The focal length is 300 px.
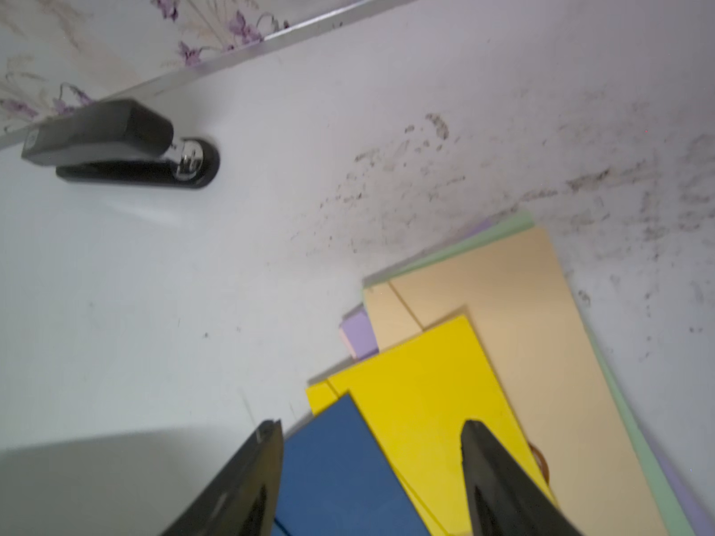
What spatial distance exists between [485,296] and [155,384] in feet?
0.790

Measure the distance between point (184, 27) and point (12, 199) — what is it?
22.1 centimetres

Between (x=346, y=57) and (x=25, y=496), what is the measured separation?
1.310 ft

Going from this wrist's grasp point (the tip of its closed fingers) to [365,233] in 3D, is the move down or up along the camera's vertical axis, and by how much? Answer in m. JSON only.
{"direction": "up", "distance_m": 0.072}

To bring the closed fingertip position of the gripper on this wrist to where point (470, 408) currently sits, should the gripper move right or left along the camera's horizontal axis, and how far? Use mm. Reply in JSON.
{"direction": "right", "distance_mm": 62}

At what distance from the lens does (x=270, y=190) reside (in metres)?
0.227

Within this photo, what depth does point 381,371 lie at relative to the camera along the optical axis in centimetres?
18.5

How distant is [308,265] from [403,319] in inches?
2.93

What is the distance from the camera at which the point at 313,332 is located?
0.205 m

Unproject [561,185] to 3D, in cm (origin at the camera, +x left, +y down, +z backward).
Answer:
(-12.5, -4.7, -18.0)

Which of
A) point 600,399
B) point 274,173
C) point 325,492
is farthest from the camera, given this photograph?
point 274,173

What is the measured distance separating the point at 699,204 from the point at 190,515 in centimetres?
26.0

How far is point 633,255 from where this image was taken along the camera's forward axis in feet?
0.546

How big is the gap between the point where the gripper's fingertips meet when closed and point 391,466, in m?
0.107

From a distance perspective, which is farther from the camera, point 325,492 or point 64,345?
point 64,345

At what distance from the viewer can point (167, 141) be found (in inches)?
8.05

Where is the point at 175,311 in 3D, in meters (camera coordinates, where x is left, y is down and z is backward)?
(0.137, 0.031, -0.232)

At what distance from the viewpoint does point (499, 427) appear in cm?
16.5

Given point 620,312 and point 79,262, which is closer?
point 620,312

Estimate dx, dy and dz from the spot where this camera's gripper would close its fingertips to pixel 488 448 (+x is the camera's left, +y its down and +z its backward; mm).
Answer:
(-32, -5, 16)

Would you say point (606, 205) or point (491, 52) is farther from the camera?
point (491, 52)

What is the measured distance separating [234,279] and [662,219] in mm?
272

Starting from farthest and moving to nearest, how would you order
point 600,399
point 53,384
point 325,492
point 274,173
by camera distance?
1. point 53,384
2. point 274,173
3. point 325,492
4. point 600,399

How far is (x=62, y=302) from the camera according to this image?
10.20 inches

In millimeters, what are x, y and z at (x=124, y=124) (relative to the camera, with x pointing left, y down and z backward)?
(143, -82, -189)

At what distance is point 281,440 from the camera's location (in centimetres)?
9.7

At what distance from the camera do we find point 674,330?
0.157 meters
